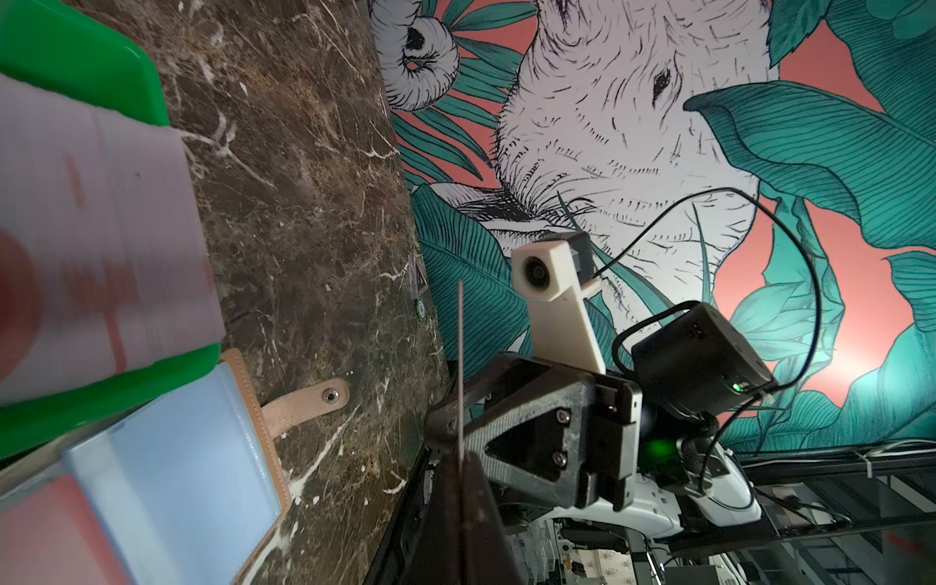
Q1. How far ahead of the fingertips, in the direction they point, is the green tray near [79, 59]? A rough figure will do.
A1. Approximately 8 centimetres.

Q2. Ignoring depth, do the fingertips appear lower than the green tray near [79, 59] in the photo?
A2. Yes.

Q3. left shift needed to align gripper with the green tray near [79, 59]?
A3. yes

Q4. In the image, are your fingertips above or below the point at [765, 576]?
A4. Above.

